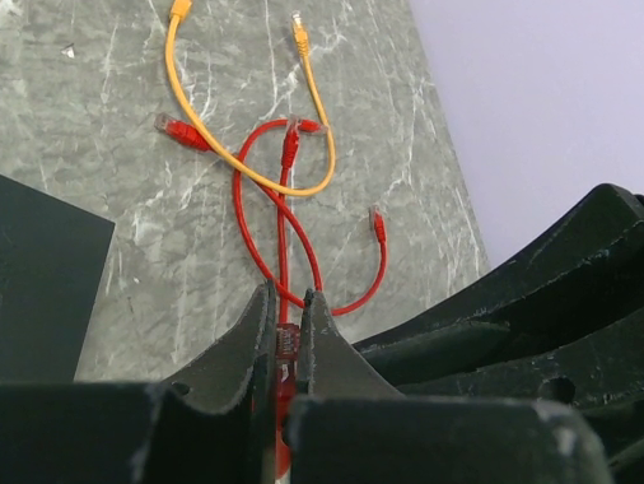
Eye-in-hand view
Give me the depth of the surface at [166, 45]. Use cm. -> 38.0 centimeters
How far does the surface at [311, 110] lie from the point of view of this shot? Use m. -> 0.520 meters
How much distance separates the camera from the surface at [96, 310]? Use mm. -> 297 millimeters
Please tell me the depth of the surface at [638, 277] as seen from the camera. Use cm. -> 14.6 centimeters
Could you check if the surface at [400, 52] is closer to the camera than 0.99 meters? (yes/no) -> yes
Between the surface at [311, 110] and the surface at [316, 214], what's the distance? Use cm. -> 11.8 centimeters
